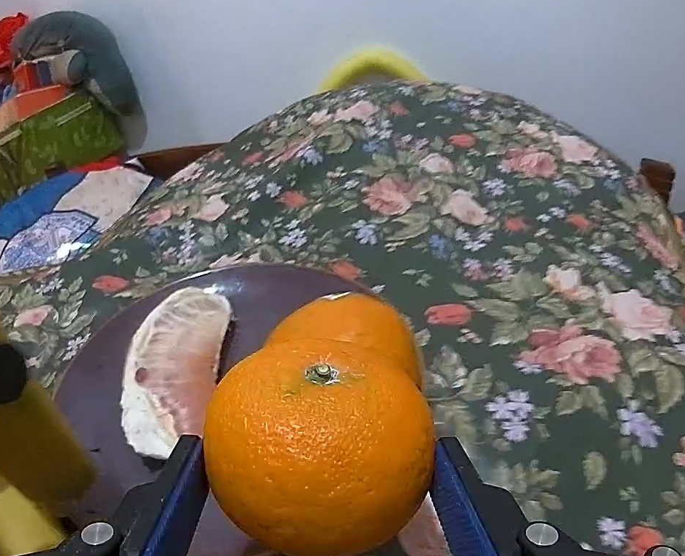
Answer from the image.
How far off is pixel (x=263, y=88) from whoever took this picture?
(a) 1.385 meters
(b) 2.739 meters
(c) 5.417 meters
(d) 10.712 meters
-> (a) 1.385 meters
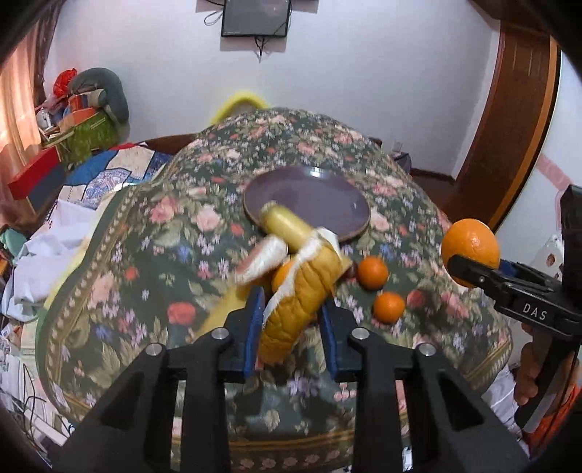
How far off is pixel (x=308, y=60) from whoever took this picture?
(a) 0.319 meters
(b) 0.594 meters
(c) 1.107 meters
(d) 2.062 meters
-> (c) 1.107 meters
